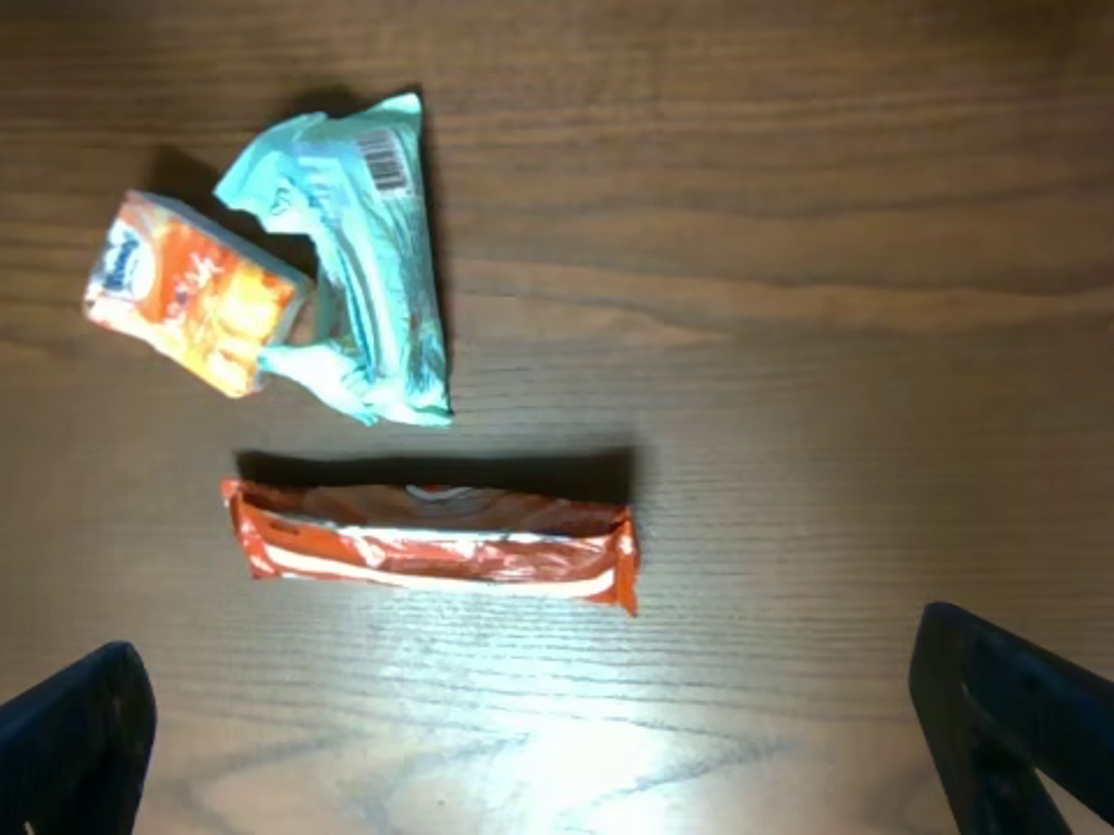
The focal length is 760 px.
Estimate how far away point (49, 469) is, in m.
0.340
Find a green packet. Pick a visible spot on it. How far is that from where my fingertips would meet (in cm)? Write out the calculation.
Where the fingertips would meet: pixel (506, 690), depth: about 9.5 cm
Green packet: pixel (326, 175), depth: about 25.7 cm
Forward = object depth - fingertip depth = 25.7 - 9.5 = 16.2 cm
Right of the fingertips: about -6.2 cm
Down from the fingertips: about -11.7 cm
Total distance = sqrt(forward^2 + right^2 + down^2) = sqrt(16.2^2 + (-6.2)^2 + (-11.7)^2) = 20.9 cm
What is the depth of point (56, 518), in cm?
34.5
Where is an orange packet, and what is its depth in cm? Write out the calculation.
Position in the image: (193, 291)
Opposite edges: (160, 350), (226, 230)
Apparent span = sqrt((226 - 160)^2 + (350 - 230)^2) = 137 px
Real span: about 5.3 cm
Depth = focal length * real span / apparent span = 760 * 5.3 / 137 = 29.4 cm
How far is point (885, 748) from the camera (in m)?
0.327
